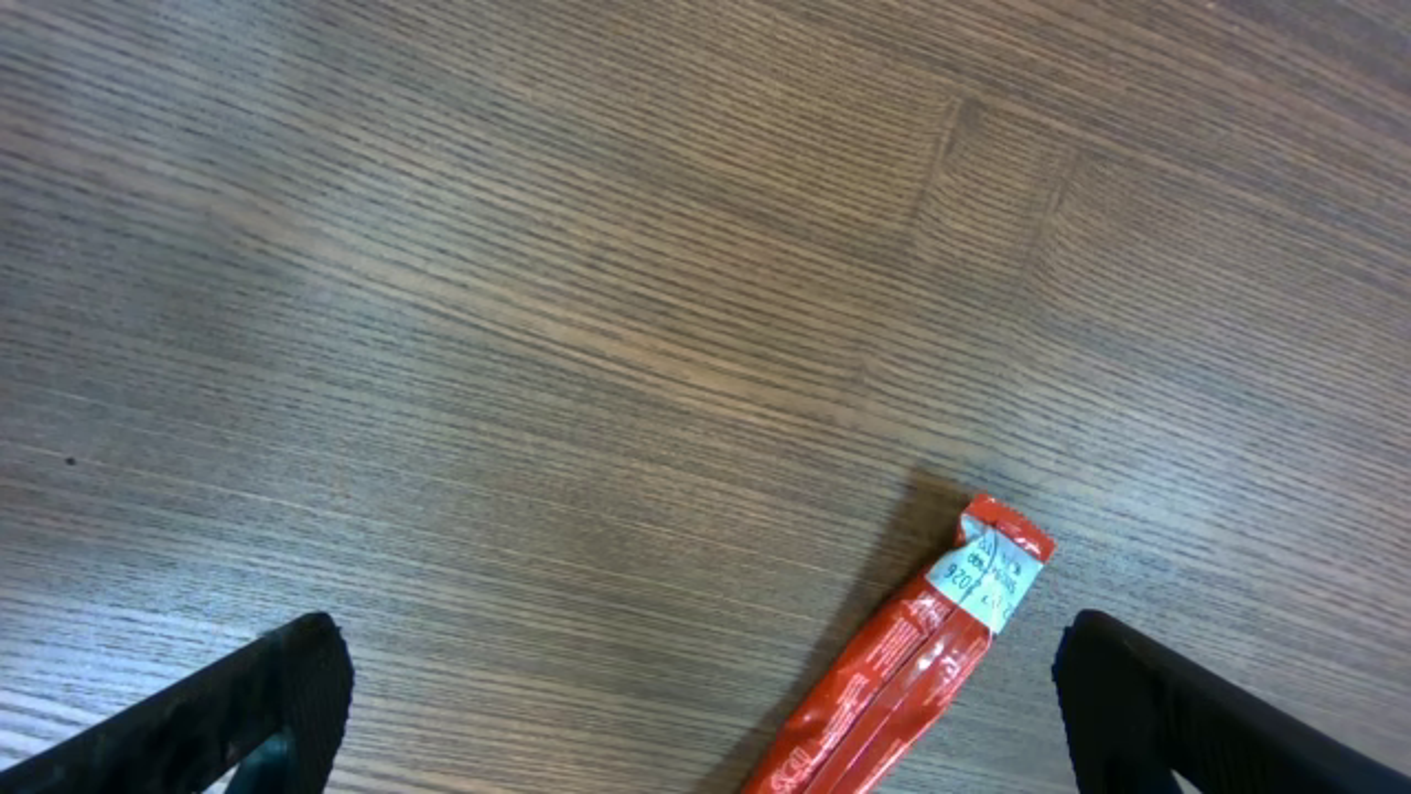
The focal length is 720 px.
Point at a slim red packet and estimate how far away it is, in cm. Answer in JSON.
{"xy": [885, 693], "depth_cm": 19.8}
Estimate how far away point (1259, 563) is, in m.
0.23
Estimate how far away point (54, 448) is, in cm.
16.8
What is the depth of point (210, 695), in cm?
7.0
